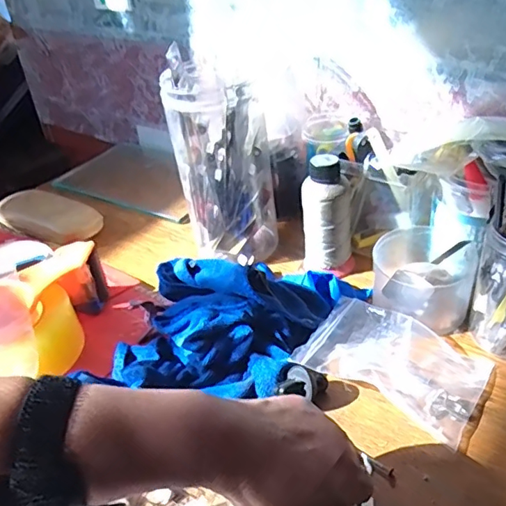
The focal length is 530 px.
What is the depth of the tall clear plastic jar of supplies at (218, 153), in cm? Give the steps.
Endpoints: (174, 43), (224, 258)
Physical size ≈ 24.2 cm
Size in the image = √((224 − 174)² + (258 − 43)²) = 221 px
Depth = focal length × physical size / size in the image = 530 × 24.2 / 221 = 58.0 cm
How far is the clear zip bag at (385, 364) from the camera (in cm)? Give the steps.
Endpoints: (310, 335), (476, 427)
Physical size ≈ 16.2 cm
Size in the image = √((476 − 310)² + (427 − 335)²) = 190 px
Depth = focal length × physical size / size in the image = 530 × 16.2 / 190 = 45.2 cm
